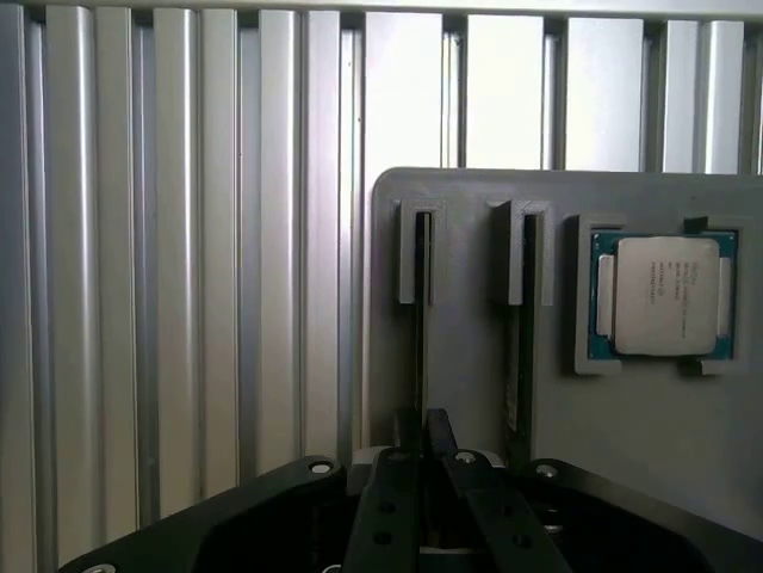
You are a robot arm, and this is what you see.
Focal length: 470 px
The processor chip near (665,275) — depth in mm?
165 millimetres

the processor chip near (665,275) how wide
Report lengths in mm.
38 millimetres

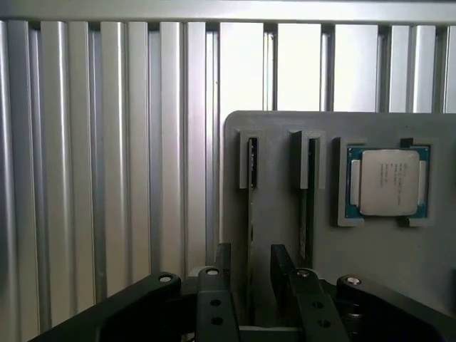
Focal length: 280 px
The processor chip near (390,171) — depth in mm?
176 millimetres

